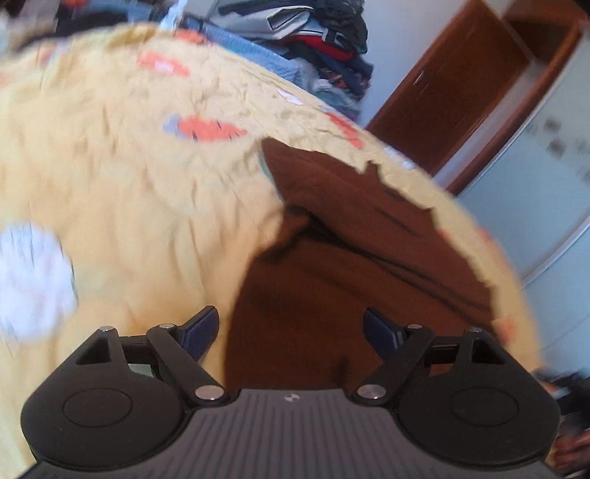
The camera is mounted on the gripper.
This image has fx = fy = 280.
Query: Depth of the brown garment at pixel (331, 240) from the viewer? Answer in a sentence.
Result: The brown garment at pixel (331, 240) is at a depth of 25.4 centimetres.
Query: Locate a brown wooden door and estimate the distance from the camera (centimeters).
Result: (453, 95), 200.5 centimetres
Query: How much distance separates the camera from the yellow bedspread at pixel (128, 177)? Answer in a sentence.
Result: The camera sees the yellow bedspread at pixel (128, 177) at a depth of 17.7 centimetres.
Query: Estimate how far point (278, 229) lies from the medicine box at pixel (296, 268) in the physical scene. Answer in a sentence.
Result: I can't find the medicine box in this picture.
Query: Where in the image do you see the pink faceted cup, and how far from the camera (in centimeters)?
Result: I can't find the pink faceted cup in this picture.
